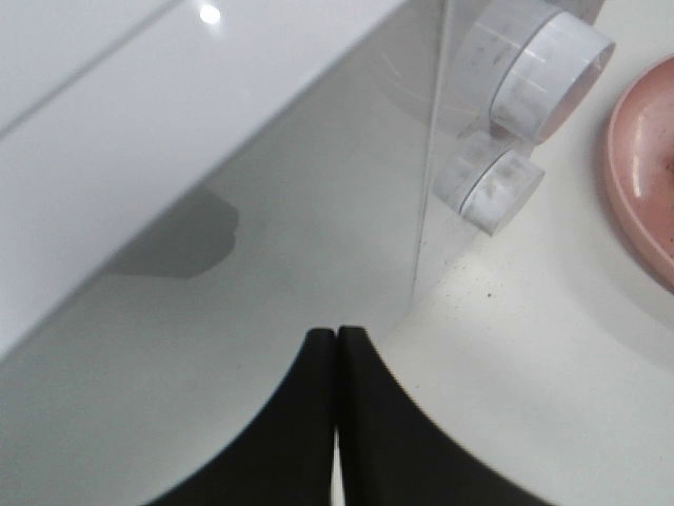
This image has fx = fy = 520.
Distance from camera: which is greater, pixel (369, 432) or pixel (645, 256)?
Given pixel (369, 432) and pixel (645, 256), the farther one from the lens is pixel (645, 256).
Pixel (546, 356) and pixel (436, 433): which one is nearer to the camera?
Of pixel (546, 356) and pixel (436, 433), the camera is closer to pixel (436, 433).
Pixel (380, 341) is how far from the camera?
Looking through the camera, pixel (380, 341) is about 0.300 m away.
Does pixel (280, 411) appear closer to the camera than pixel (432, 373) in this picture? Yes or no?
Yes
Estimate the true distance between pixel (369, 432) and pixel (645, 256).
The straight-line distance between pixel (369, 432) and pixel (645, 256) is 0.311 m.
